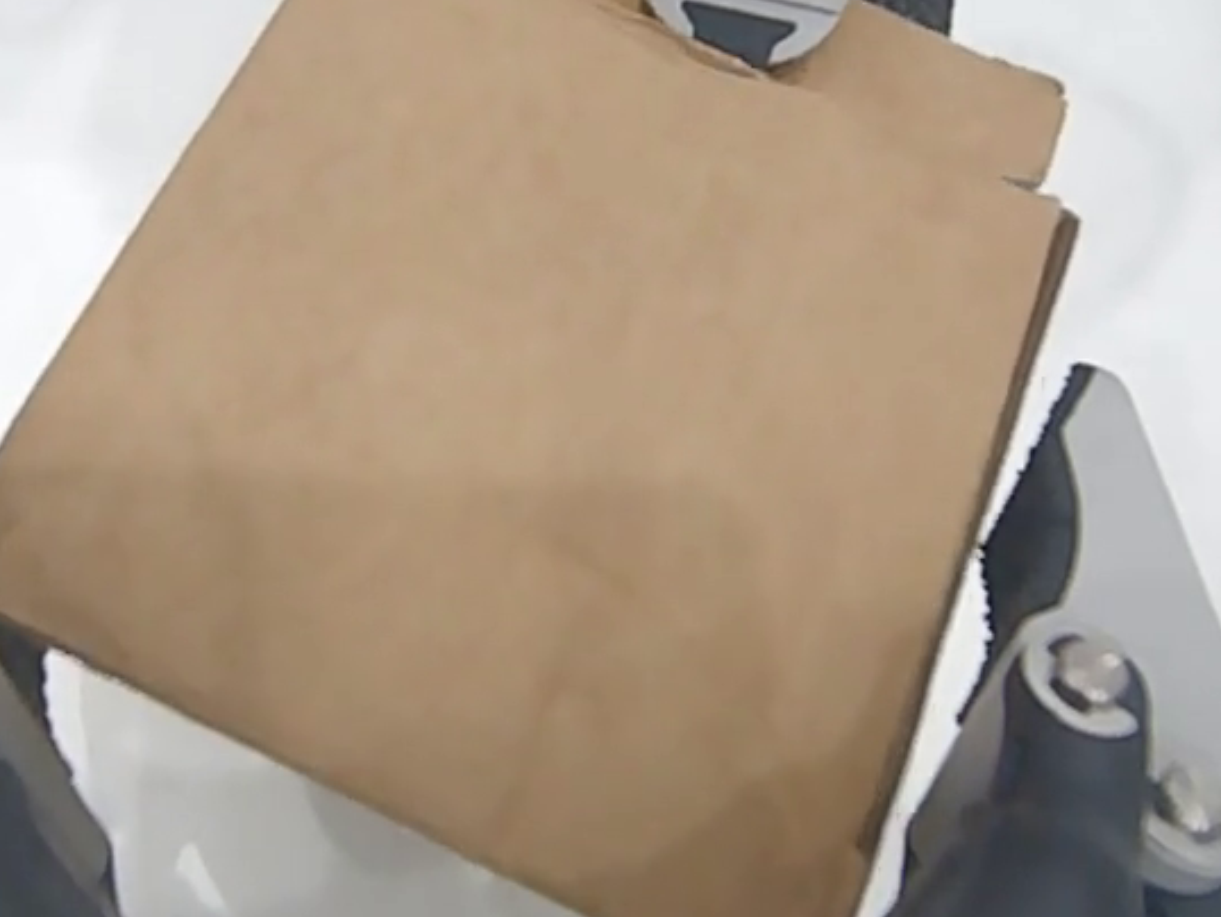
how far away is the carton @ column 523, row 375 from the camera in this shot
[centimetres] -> Estimated at 10.4 centimetres.
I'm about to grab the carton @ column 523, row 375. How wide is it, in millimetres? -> Best guess: 86 millimetres.
